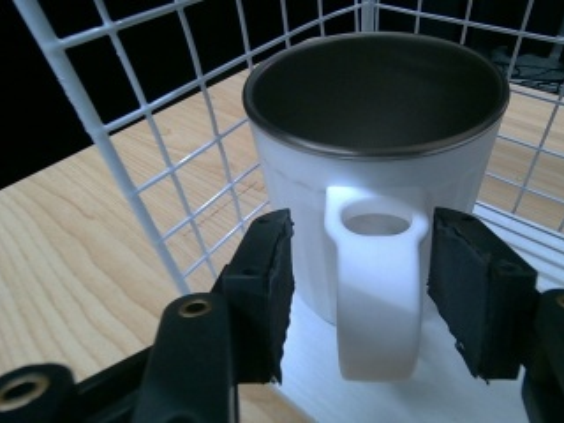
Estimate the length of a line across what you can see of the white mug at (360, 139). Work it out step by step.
Physical span ≈ 12.0 cm
Edges: (308, 302), (395, 34)
Apparent span = √((395 − 308)² + (302 − 34)²) = 282 px
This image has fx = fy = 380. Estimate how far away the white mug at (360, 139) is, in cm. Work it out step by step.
Depth = focal length × physical span ÷ apparent span = 380 × 12.0 ÷ 282 = 16.2 cm
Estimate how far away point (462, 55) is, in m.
0.134
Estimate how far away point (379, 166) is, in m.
0.103
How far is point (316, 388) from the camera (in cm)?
15.9
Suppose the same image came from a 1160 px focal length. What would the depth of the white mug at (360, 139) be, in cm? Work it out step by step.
Depth = focal length × physical span ÷ apparent span = 1160 × 12.0 ÷ 282 = 49.4 cm
